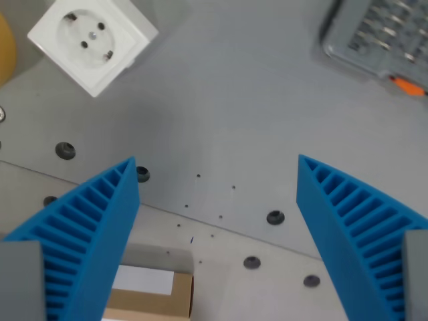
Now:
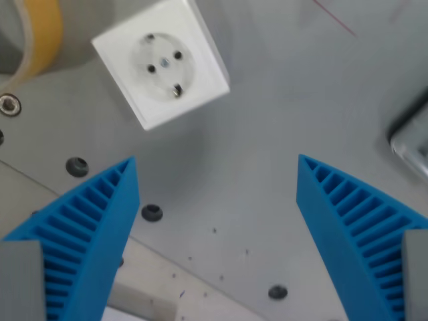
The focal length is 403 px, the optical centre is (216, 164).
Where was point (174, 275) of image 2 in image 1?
[179, 225]
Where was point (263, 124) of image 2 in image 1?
[205, 67]
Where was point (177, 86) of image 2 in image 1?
[110, 52]
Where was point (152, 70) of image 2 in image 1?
[86, 45]
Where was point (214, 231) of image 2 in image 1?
[198, 176]
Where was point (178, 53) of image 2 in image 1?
[101, 24]
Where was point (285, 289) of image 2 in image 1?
[282, 214]
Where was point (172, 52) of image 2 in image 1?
[96, 25]
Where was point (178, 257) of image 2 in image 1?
[176, 207]
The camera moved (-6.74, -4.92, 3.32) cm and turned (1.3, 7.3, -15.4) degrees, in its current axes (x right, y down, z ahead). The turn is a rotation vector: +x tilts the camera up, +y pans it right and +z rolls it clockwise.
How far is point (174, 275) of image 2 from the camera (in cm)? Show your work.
In image 1: (179, 225)
Lens distortion: small
Without the rotation = (179, 225) rotated by (-1.3, -7.3, 15.4) degrees = (110, 216)
Parallax in x = 110 − 174 = -64 px
Pixels from centre = 110 − 216 = -106 px
Depth = (focal length × move right − pixels from centre × move ahead) ÷ parallax = (403 × (-6.74) − (-106) × 3.32) ÷ (-64) = (-2716.22 − (-351.92)) ÷ (-64) = -2364.3 ÷ (-64) = 36.9 cm
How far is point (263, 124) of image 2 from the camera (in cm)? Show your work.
In image 1: (205, 67)
Lens distortion: small
Without the rotation = (205, 67) rotated by (-1.3, -7.3, 15.4) degrees = (179, 70)
Parallax in x = 179 − 263 = -84 px
Pixels from centre = 179 − 216 = -37 px
Depth = (focal length × move right − pixels from centre × move ahead) ÷ parallax = (403 × (-6.74) − (-37) × 3.32) ÷ (-84) = (-2716.22 − (-122.84)) ÷ (-84) = -2593.38 ÷ (-84) = 30.9 cm
